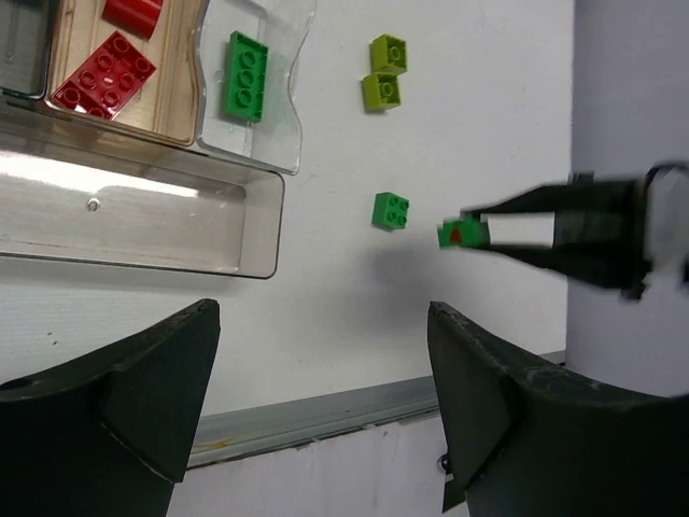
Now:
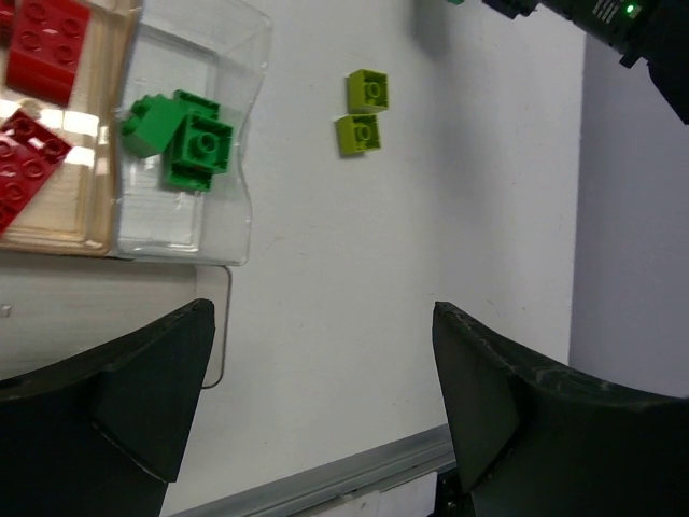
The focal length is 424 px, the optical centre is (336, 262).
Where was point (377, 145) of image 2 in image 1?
[397, 102]
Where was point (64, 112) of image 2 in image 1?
[145, 45]
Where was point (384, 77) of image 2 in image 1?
[403, 43]
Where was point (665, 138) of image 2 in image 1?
[651, 121]
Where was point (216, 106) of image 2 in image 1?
[265, 49]
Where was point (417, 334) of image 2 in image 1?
[431, 280]
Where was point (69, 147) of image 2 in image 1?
[154, 68]
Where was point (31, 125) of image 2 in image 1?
[127, 45]
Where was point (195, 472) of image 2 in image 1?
[241, 376]
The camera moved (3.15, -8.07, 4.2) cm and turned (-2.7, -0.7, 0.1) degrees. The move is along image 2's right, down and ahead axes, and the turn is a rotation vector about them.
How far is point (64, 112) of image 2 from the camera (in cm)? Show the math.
Match in image 1: (145, 45)
Lens distortion: small
Without the rotation = (145, 45) rotated by (2.7, 0.7, -0.1) degrees = (146, 21)
Parallax in y = 21 - 112 = -91 px
Pixels from centre = 21 - 262 = -241 px
Depth = (focal length * move down - pixels from centre * move ahead) / parallax = (424 * (-8.07) - (-241) * 4.2) / (-91) = (-3421.68 - (-1012.2)) / (-91) = -2409.48 / (-91) = 26.5 cm
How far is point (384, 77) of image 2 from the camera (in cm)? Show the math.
Match in image 1: (403, 43)
Lens distortion: small
Without the rotation = (403, 43) rotated by (2.7, 0.7, -0.1) degrees = (410, 16)
Parallax in y = 16 - 77 = -61 px
Pixels from centre = 16 - 262 = -246 px
Depth = (focal length * move down - pixels from centre * move ahead) / parallax = (424 * (-8.07) - (-246) * 4.2) / (-61) = (-3421.68 - (-1033.2)) / (-61) = -2388.48 / (-61) = 39.2 cm
